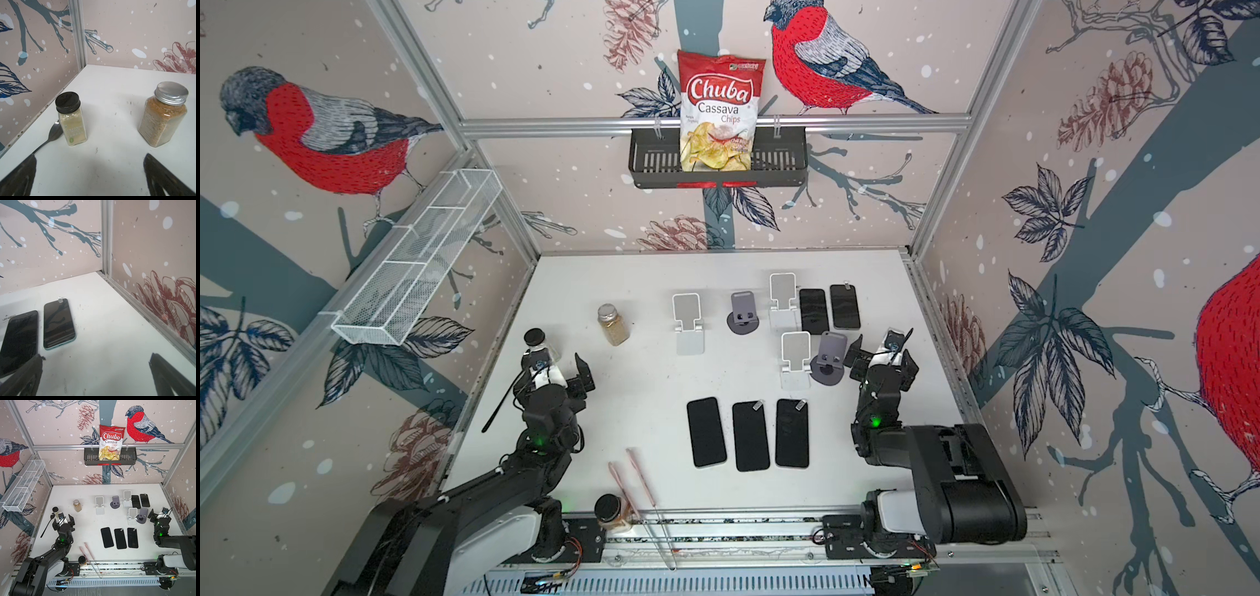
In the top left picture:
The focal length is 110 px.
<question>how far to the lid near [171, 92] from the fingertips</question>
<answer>Estimated at 15 cm.</answer>
